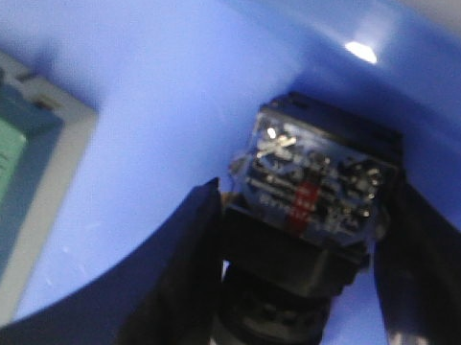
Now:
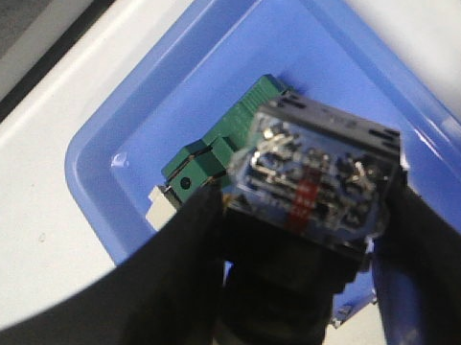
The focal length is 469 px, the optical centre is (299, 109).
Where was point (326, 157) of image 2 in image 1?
moved
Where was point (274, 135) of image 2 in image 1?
moved
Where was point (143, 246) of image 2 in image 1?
on the gripper
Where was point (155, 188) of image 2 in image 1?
out of view
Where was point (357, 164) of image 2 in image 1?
moved
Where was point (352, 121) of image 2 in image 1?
moved
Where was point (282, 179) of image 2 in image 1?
moved
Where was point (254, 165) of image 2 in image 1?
moved
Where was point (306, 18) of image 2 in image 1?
out of view
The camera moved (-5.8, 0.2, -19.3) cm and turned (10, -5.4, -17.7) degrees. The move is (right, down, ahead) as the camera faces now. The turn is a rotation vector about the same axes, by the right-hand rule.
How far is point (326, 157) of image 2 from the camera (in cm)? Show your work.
Match in image 1: it moved, so can't triangulate
Estimated depth ≈ 10.4 cm
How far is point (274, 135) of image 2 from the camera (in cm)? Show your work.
Match in image 1: it moved, so can't triangulate
Estimated depth ≈ 10.7 cm
